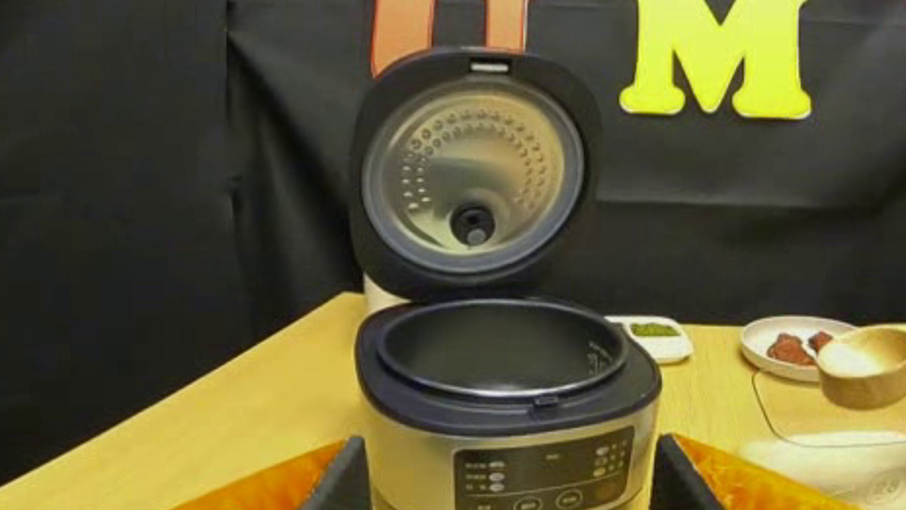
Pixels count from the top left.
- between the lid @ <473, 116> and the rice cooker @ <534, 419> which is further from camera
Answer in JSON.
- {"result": "lid"}
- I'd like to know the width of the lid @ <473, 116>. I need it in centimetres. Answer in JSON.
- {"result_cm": 20.1}
